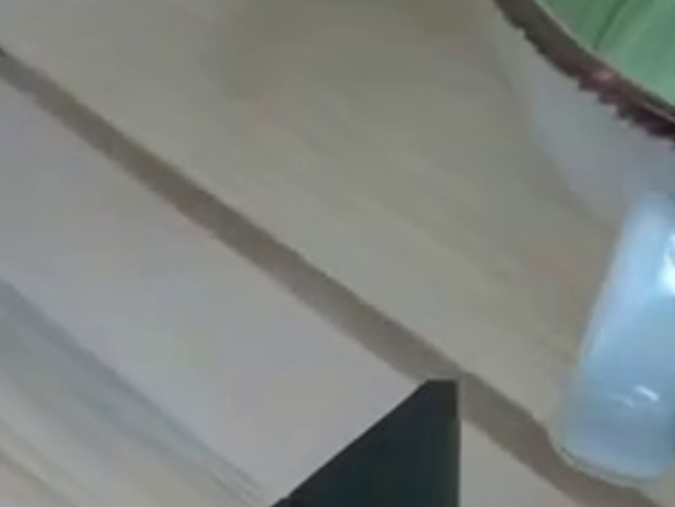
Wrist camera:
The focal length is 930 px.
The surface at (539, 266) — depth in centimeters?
19.9 cm.

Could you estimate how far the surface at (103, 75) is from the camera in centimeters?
23.9 cm.

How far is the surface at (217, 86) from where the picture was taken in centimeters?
23.2 cm.

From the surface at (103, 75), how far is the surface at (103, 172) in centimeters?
3.8 cm.

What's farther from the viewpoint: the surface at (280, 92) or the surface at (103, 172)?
The surface at (103, 172).

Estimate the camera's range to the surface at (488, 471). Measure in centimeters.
22.0 cm.

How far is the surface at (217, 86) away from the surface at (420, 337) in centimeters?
8.0 cm.

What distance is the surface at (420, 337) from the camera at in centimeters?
20.5 cm.

